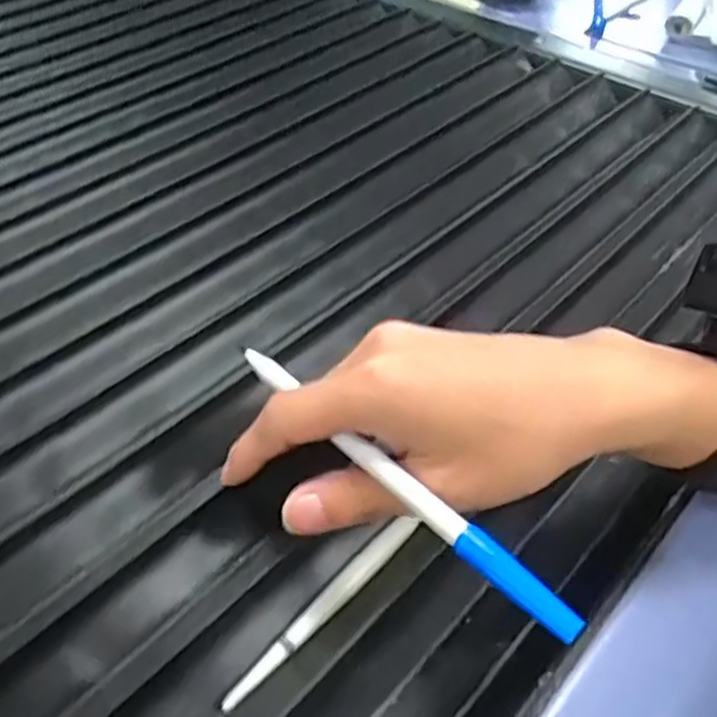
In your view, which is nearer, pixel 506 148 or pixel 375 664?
pixel 375 664

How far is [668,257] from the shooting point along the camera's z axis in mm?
471

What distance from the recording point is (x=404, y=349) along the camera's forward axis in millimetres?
262

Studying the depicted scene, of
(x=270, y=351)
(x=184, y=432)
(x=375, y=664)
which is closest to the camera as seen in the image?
(x=375, y=664)

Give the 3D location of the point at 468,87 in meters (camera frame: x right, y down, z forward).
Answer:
(0.093, -0.230, 0.594)

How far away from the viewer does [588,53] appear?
652mm

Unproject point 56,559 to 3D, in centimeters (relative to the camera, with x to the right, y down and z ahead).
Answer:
(-13.8, 9.2, 31.9)

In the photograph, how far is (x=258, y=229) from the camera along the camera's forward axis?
0.47 meters

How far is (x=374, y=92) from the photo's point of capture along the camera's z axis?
23.20 inches

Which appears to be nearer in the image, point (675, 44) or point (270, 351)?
point (270, 351)

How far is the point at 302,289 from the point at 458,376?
0.666 ft

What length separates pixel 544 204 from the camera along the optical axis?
20.49 inches

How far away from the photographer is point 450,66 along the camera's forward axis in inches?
24.44

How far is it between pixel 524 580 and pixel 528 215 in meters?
0.34

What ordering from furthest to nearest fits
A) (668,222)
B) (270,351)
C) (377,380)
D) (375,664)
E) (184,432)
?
(668,222), (270,351), (184,432), (375,664), (377,380)

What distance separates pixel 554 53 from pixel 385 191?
0.27 meters

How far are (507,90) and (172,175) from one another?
280 millimetres

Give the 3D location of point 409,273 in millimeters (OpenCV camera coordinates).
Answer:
(33, -55, 455)

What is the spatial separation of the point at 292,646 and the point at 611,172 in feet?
1.35

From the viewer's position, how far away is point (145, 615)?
0.30 metres

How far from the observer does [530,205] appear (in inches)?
20.37

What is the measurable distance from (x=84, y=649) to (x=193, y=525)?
0.213 ft

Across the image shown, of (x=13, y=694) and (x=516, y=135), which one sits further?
(x=516, y=135)
